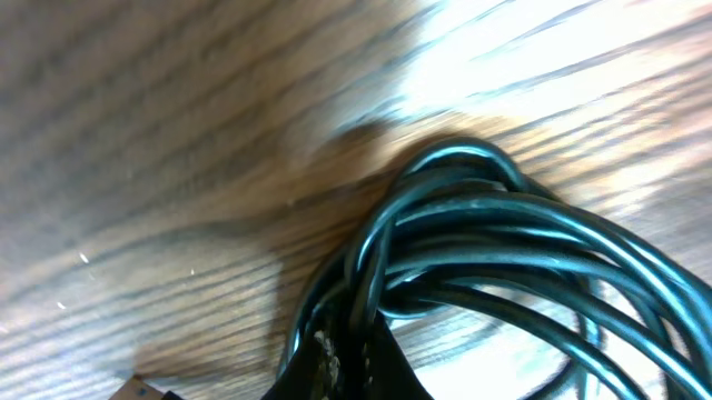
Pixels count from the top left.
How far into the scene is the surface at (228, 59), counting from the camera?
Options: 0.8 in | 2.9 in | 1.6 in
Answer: 2.9 in
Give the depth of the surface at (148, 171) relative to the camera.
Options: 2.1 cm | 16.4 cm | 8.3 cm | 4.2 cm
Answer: 8.3 cm
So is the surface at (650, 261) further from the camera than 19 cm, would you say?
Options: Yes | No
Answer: No
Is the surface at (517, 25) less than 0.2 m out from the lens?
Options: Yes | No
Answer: Yes
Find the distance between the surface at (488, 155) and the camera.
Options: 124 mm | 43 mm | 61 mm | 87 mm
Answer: 87 mm
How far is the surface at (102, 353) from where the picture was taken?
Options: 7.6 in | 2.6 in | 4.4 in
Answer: 4.4 in
